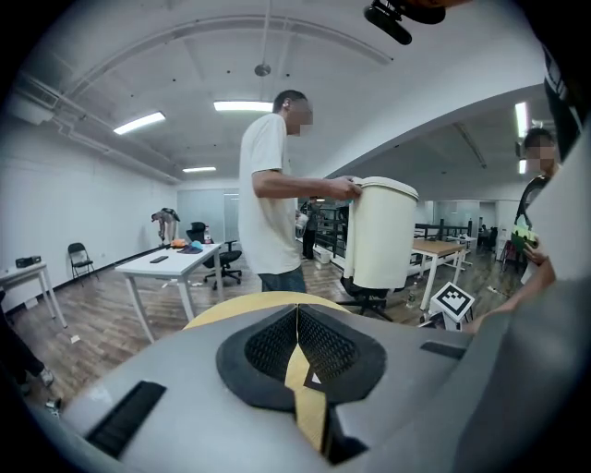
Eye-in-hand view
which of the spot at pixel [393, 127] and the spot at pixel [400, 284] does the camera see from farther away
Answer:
The spot at pixel [393, 127]
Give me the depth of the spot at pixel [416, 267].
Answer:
2.48 m
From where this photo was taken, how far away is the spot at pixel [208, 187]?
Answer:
5.42 m
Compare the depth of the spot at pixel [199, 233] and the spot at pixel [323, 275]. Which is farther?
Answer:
The spot at pixel [323, 275]
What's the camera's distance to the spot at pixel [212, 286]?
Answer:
2.01 m
